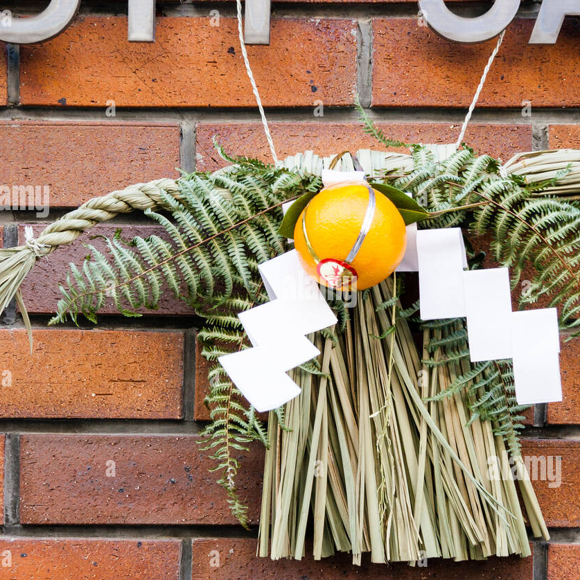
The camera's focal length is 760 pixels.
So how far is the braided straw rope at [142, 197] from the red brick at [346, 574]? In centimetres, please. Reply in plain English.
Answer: roughly 29.9 centimeters
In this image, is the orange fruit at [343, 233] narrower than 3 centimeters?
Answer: No
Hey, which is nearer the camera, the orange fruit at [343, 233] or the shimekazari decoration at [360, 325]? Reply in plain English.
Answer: The orange fruit is closest.
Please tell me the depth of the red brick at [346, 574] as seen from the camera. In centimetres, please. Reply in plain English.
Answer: That's 54.6 centimeters.
